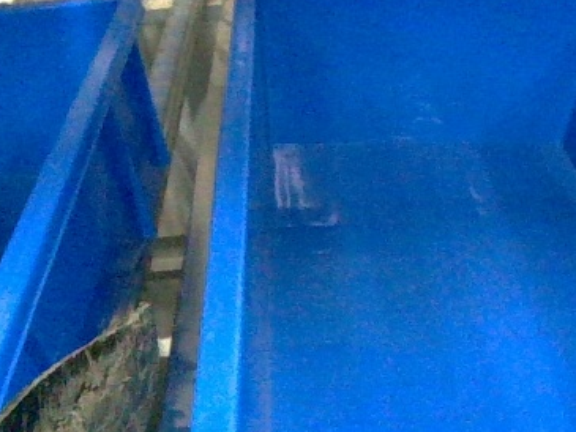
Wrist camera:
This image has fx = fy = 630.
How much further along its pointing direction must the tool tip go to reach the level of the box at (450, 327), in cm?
29.4 cm more.
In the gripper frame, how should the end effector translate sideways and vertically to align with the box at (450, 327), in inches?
You'd move 2.5 in right and 10.5 in down.
